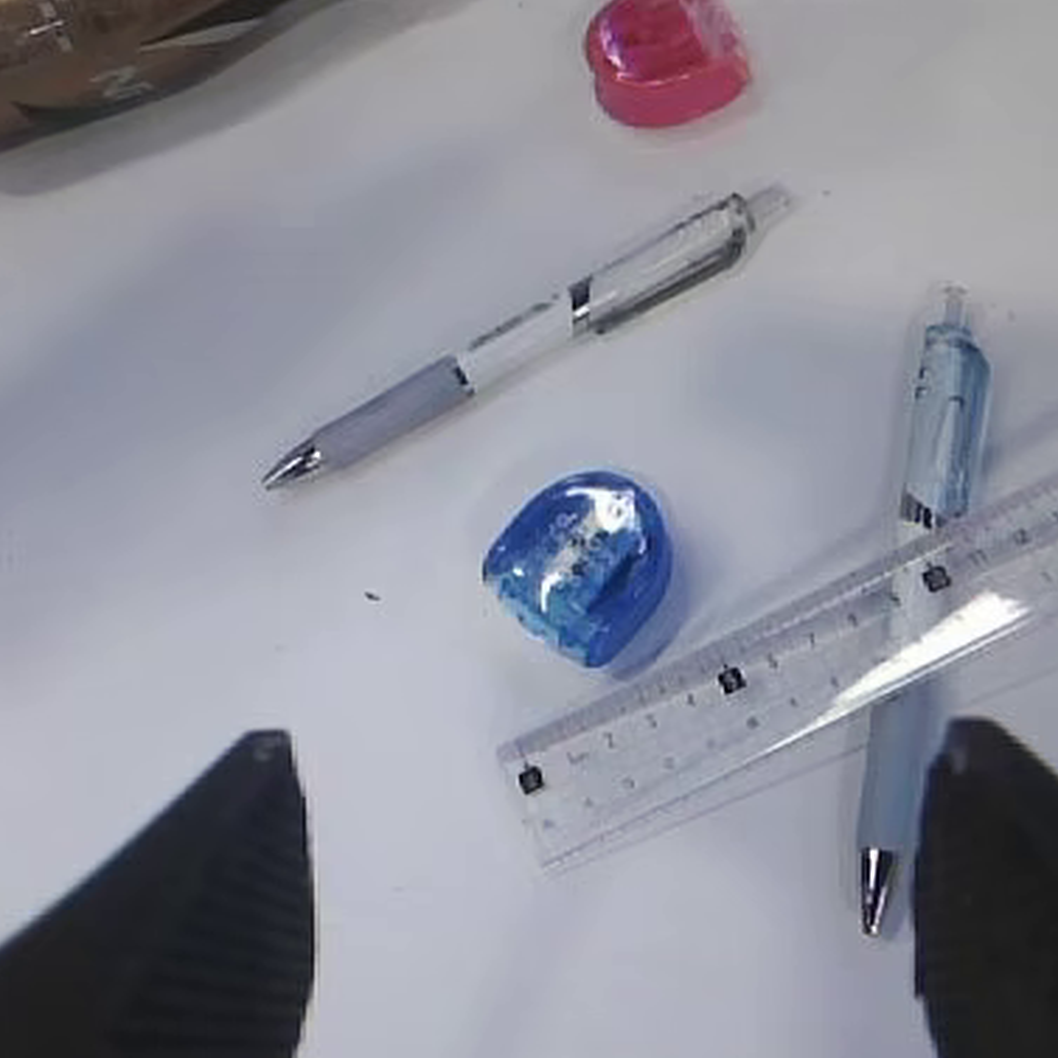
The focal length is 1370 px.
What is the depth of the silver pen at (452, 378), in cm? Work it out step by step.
Real span ≈ 15.1 cm
Endpoints: (264, 477), (791, 200)
Span in pixels = √((791 - 264)² + (477 - 200)²) = 595 px
Distance from the camera = focal length · real span / span in pixels = 1370 · 15.1 / 595 = 34.8 cm
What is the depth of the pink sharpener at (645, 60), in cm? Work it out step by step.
Real span ≈ 3.9 cm
Endpoints: (596, 80), (735, 25)
Span in pixels = √((735 - 596)² + (80 - 25)²) = 149 px
Distance from the camera = focal length · real span / span in pixels = 1370 · 3.9 / 149 = 35.9 cm
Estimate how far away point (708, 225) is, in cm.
34.6
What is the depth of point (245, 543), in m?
0.34
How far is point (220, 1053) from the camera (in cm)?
9.5
